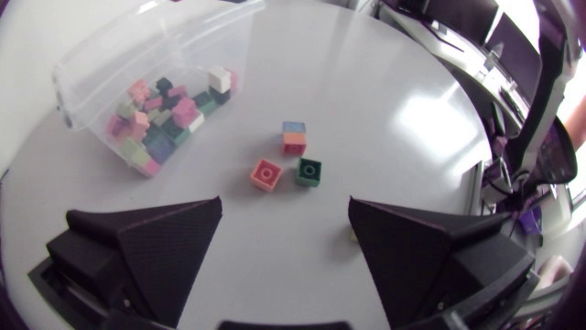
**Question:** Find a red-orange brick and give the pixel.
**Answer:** column 265, row 173

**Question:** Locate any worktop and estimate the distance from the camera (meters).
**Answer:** column 394, row 110, 0.40 meters

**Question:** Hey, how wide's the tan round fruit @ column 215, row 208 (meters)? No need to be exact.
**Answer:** Not in the image.

